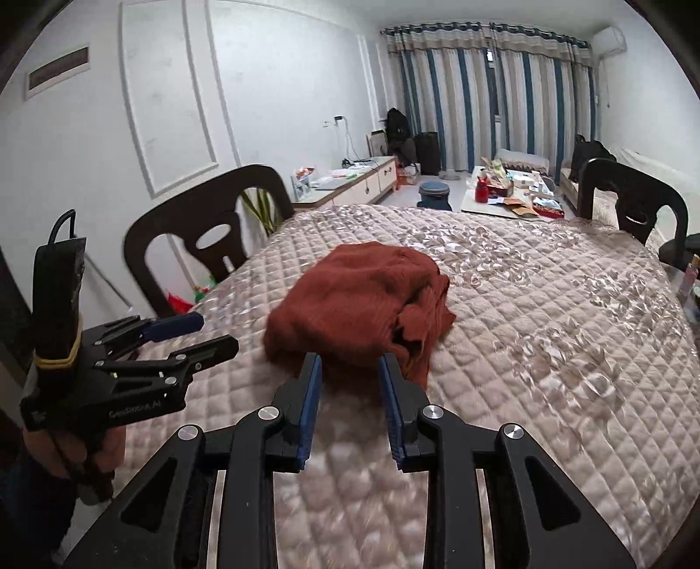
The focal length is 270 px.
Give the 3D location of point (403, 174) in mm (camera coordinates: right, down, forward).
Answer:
(711, -1523, 3171)

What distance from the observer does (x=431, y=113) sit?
10.863 ft

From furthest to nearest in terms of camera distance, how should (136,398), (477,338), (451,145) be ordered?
(451,145) > (477,338) > (136,398)

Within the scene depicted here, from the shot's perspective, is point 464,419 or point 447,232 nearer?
point 464,419

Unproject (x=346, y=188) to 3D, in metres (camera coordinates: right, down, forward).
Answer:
(-0.011, -0.848, 2.059)

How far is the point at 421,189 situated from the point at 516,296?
199.8 centimetres

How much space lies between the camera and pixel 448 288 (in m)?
0.332

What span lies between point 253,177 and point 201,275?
1.153 m

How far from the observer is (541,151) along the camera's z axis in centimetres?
276.5

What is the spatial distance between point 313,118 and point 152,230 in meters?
2.207

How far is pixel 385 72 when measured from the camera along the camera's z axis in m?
2.934

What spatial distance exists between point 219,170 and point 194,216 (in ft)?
4.037

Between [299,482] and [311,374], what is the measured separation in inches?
5.89

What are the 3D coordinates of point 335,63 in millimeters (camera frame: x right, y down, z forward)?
(-135, -2437, 2071)

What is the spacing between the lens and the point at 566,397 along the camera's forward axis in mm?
186

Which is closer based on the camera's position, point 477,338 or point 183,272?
point 477,338

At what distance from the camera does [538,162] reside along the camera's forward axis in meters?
2.580

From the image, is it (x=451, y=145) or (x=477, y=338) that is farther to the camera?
(x=451, y=145)

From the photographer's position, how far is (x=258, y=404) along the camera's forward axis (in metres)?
0.252

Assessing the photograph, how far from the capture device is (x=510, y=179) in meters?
1.436

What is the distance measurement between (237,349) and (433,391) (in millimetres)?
178

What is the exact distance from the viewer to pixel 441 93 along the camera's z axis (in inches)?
118.75

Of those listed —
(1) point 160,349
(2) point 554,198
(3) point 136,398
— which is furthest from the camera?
(2) point 554,198
